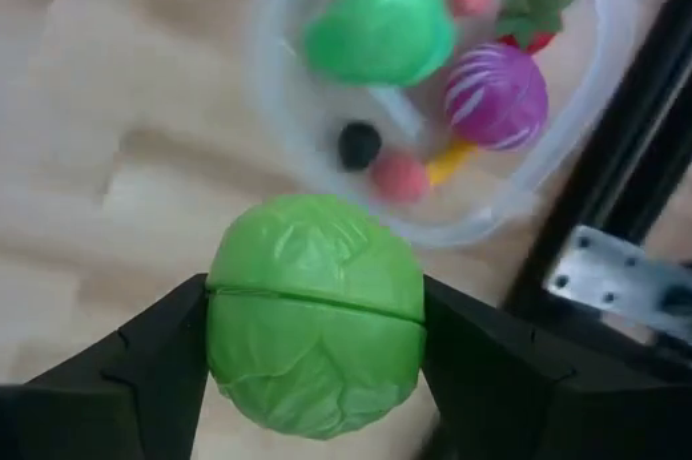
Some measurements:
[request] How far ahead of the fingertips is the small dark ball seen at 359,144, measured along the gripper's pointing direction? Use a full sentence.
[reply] Along the tool axis, the small dark ball seen at 359,144 sits beyond the tool tip by 14.3 cm.
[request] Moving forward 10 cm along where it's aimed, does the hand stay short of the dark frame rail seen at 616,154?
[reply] Yes.
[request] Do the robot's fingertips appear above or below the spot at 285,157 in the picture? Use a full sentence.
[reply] In the picture, the robot's fingertips are below the spot at 285,157.
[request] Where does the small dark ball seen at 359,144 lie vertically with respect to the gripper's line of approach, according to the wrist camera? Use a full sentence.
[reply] In the wrist camera image, the vertical offset of the small dark ball seen at 359,144 from the gripper's pointing line is 1.2 cm up.
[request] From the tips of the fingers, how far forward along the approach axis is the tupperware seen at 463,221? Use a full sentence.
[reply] Along where the gripper points, the separation between its tips and the tupperware seen at 463,221 is 17.3 cm.
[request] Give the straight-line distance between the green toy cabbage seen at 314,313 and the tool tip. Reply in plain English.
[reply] Distance from the fingertips to the green toy cabbage seen at 314,313: 2.8 cm.
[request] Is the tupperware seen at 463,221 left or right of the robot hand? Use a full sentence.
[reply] Relative to the gripper, the tupperware seen at 463,221 is on the right.
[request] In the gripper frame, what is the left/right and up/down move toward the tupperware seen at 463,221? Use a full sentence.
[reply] To line the gripper up with the tupperware seen at 463,221 in its own frame, it should move 10.9 cm right and 4.5 cm down.
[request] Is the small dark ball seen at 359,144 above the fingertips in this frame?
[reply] Yes.
